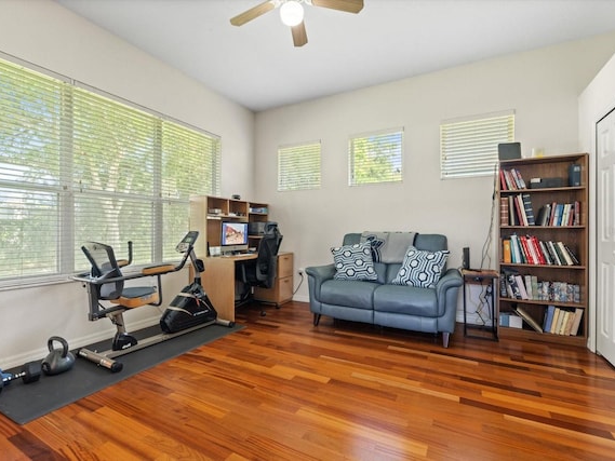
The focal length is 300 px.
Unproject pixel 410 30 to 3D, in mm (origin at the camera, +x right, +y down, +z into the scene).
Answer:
(973, -1900, 2915)

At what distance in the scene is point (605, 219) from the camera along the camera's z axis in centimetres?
252

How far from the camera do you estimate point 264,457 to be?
142cm

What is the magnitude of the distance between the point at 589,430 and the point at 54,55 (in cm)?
453

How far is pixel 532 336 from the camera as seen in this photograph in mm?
2980

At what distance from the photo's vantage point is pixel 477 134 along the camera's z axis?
11.6 ft

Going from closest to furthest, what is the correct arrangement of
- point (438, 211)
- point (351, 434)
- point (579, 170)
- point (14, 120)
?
point (351, 434) < point (14, 120) < point (579, 170) < point (438, 211)

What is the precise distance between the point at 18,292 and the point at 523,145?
492cm

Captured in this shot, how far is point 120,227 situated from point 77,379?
4.88ft

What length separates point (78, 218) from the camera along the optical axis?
2726mm

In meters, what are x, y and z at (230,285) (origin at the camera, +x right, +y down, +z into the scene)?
(-0.88, 0.63, 3.44)

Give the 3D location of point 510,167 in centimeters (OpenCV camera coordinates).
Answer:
(210, -65, 319)

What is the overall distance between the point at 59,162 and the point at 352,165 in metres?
3.24

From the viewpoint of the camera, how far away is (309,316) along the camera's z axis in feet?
12.2

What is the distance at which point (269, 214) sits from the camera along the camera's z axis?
481 cm

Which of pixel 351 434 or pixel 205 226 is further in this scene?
pixel 205 226

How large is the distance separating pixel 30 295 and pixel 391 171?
12.8 ft

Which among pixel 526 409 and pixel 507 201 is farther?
pixel 507 201

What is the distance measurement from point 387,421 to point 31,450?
179 centimetres

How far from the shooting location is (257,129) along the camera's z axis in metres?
4.94

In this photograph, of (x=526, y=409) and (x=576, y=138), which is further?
(x=576, y=138)

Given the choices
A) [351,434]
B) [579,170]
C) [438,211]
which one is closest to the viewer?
[351,434]

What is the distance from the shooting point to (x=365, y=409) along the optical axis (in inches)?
71.3
